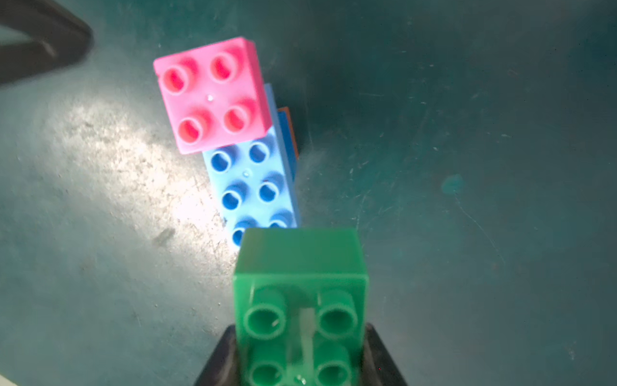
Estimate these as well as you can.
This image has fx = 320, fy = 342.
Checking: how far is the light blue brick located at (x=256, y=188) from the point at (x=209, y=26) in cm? 11.7
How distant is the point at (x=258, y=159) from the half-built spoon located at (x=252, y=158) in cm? 0.3
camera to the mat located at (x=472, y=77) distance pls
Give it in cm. 20.2
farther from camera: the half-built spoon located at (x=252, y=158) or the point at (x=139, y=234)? point at (x=139, y=234)
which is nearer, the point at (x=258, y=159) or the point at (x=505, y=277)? point at (x=258, y=159)
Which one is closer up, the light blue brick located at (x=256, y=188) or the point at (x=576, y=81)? light blue brick located at (x=256, y=188)
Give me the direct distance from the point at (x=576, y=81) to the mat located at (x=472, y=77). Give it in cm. 6.3
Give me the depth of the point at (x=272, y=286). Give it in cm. 7.6
